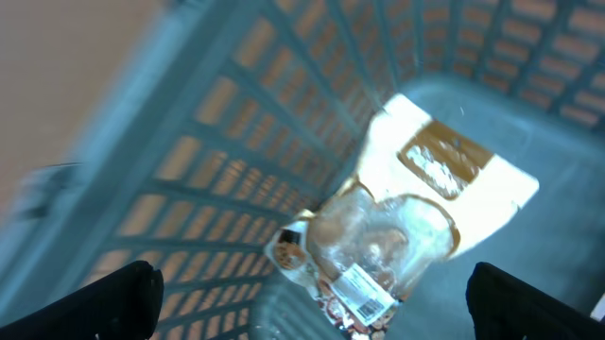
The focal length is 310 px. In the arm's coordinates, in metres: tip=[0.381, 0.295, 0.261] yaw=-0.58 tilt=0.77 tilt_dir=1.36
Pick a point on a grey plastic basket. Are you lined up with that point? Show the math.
Grey plastic basket: at (217, 147)
Going straight down, the gripper lands at: (375, 260)
Error right in the image ≈ -0.071 m
Error up in the image ≈ 0.067 m
Image right, in the arm's axes = (cos(yaw), sin(yaw)) = (cos(-0.58), sin(-0.58)) = (0.836, -0.548)
Image up, in the arm's axes = (-sin(yaw), cos(yaw)) = (0.548, 0.836)
Move = error right * image right + error up * image up = -0.071 * (0.836, -0.548) + 0.067 * (0.548, 0.836) = (-0.023, 0.095) m
Goal = tip + move = (0.381, 0.295) + (-0.023, 0.095) = (0.358, 0.390) m
Distance to move = sqrt((-0.023)^2 + 0.095^2) = 0.098 m
Lined up (within 0.02 m)? 0.098 >= 0.02, so no
